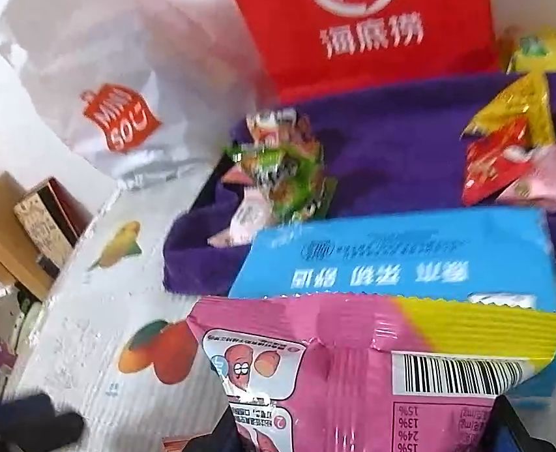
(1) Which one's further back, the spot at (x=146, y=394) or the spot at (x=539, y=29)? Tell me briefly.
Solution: That would be the spot at (x=539, y=29).
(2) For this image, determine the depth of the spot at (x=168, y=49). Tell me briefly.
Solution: Approximately 37.7 centimeters.
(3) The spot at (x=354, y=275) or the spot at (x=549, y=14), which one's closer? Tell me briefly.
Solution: The closer one is the spot at (x=354, y=275).
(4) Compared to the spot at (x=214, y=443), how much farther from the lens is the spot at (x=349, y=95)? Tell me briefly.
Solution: Something like 29.3 centimeters.
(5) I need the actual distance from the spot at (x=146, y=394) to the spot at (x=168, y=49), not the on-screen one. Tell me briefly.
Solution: Approximately 31.8 centimeters.
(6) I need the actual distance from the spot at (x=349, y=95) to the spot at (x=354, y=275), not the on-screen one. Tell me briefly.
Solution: Roughly 25.8 centimeters in a straight line.
